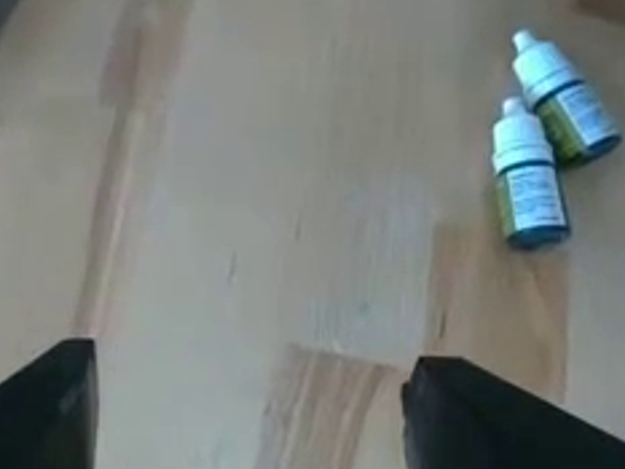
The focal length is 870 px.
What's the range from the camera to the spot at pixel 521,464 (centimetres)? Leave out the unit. 8.1
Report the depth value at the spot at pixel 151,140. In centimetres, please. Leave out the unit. 27.9
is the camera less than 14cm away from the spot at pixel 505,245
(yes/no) no
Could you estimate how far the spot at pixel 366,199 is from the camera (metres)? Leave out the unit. 0.292
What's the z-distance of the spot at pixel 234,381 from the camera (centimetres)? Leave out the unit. 25.3
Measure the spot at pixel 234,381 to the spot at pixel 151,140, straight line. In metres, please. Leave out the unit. 0.083
